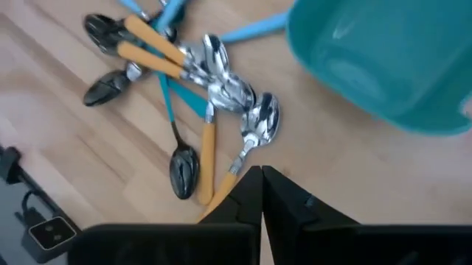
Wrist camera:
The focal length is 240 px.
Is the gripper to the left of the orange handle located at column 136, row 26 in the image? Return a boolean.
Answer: false
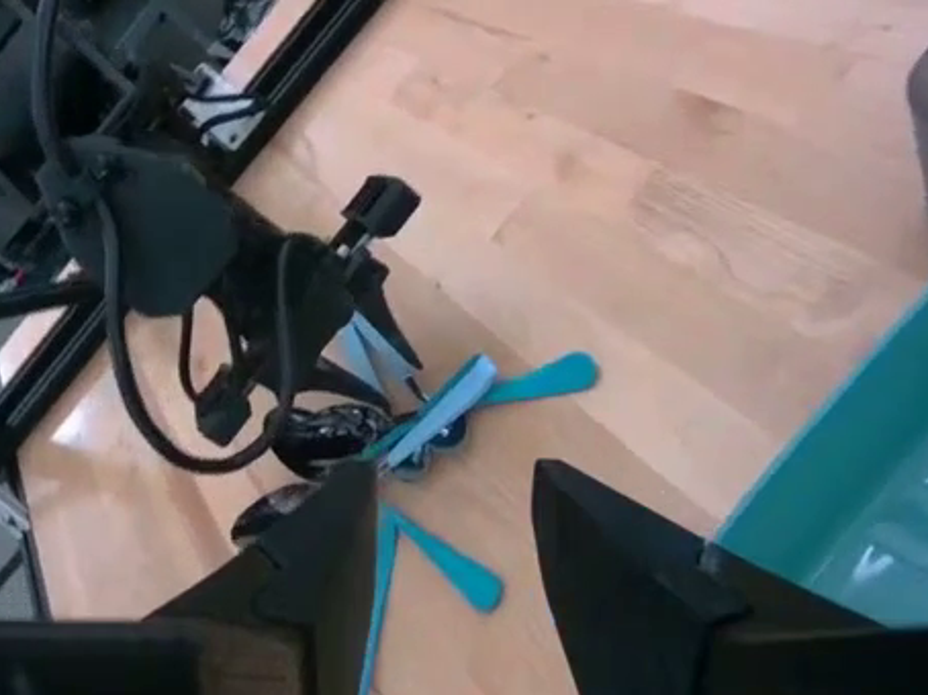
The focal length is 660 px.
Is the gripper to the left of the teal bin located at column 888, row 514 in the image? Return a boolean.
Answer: true
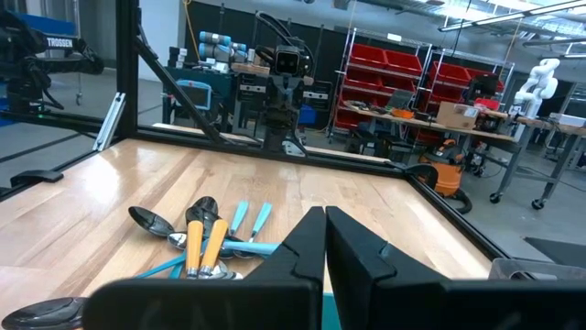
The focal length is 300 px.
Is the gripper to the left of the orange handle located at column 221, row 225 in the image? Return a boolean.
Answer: false
